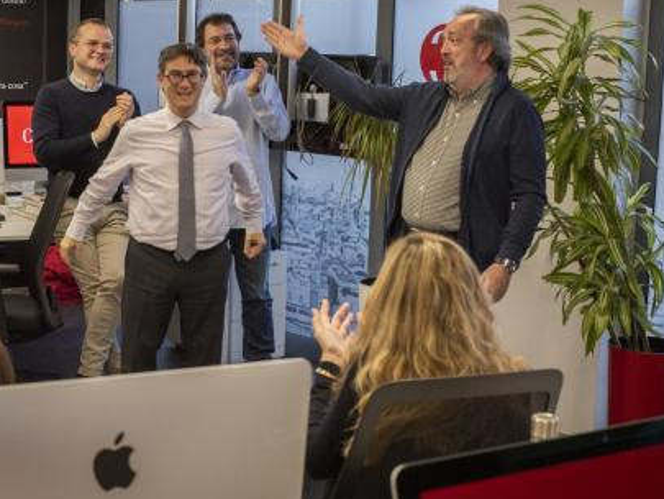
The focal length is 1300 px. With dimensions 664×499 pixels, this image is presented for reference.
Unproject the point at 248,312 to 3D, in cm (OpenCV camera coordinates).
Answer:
(-38, 29, 587)

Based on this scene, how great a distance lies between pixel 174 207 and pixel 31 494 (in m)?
3.36

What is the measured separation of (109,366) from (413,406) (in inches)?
157

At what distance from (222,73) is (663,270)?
6.89 feet

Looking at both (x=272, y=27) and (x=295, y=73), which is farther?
(x=295, y=73)

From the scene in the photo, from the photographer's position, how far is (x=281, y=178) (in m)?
7.18

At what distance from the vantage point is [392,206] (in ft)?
14.5

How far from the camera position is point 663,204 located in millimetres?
5357

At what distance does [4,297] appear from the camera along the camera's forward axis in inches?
205

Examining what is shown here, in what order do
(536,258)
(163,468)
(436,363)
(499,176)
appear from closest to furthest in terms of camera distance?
(163,468) < (436,363) < (499,176) < (536,258)

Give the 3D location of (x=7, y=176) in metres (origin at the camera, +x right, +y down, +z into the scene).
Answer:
(-1.64, -0.37, 6.55)

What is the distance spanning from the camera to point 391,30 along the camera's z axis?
6459mm

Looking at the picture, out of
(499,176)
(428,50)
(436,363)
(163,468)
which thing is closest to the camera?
(163,468)

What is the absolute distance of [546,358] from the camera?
5246 millimetres

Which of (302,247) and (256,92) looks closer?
(256,92)

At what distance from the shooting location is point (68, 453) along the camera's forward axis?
1.46 metres

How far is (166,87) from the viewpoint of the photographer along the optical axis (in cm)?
483

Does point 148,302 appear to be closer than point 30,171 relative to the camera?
Yes

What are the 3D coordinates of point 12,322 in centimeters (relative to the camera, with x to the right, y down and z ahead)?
(-126, 29, 512)

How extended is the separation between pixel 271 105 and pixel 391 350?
11.8 feet

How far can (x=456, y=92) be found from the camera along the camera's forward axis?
4.33 metres

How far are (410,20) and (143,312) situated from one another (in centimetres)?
232

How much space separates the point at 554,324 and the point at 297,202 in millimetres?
2287
